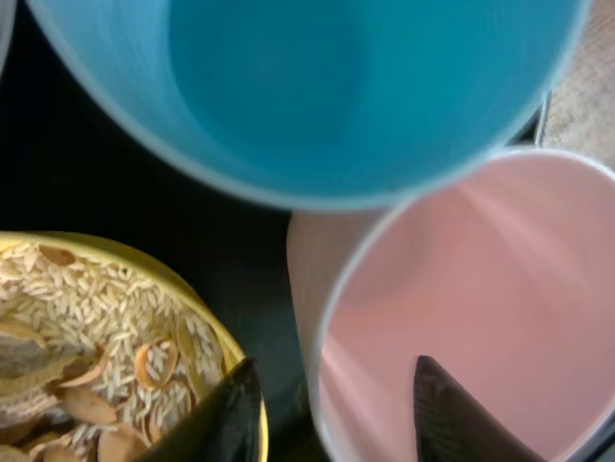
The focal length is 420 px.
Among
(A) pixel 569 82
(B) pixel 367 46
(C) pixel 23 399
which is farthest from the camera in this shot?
(A) pixel 569 82

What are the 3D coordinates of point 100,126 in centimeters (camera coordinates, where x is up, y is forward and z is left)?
(3.3, 13.7, 6.5)

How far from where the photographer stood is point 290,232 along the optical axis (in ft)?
0.488

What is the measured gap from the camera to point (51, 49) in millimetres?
131

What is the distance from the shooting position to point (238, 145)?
14.4cm

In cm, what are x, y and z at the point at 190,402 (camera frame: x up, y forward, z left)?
(-5.6, 13.9, 3.8)

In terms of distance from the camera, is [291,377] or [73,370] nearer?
[73,370]

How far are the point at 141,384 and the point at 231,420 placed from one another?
0.080 m

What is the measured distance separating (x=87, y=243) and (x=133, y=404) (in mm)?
53

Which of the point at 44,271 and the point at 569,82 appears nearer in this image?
the point at 44,271

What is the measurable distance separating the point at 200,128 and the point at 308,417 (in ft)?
0.400

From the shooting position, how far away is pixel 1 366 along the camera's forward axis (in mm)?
129

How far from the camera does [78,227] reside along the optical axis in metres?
0.142

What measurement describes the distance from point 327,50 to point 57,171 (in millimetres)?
96

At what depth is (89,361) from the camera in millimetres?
134

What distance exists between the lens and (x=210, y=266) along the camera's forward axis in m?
0.154

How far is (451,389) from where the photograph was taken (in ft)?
0.239

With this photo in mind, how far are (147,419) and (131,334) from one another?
0.028 m

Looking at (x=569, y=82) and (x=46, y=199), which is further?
(x=569, y=82)

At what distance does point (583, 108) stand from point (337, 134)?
0.380 feet

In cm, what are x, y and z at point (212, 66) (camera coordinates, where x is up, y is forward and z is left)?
(5.4, 13.8, 3.1)

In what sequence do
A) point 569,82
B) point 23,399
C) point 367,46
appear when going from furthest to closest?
point 569,82
point 367,46
point 23,399

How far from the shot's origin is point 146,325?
13.8 cm
